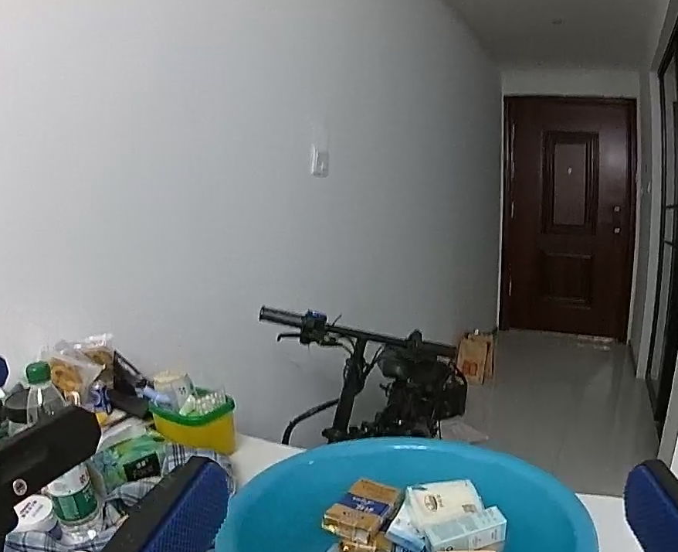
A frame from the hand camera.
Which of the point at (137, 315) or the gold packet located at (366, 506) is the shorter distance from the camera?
The gold packet located at (366, 506).
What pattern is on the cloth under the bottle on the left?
A checked or plaid pattern
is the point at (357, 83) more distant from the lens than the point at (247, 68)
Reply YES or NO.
YES.
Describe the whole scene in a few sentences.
A large blue basin holding several small packets sits on a white surface, with a cluttered group of items including a bottle and a yellow and green container to its left. Behind it, a dark bike with handlebars stands near a plain pale wall. A hallway with a shiny floor leads to a closed dark reddish-brown door.
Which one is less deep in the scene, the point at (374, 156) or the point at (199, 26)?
The point at (199, 26).
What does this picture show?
It shows a blue basin of small packets on a cluttered white surface, with a bike and a hallway leading to a brown door behind it.
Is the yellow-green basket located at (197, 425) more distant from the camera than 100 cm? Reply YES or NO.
NO.
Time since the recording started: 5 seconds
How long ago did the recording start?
5 seconds ago
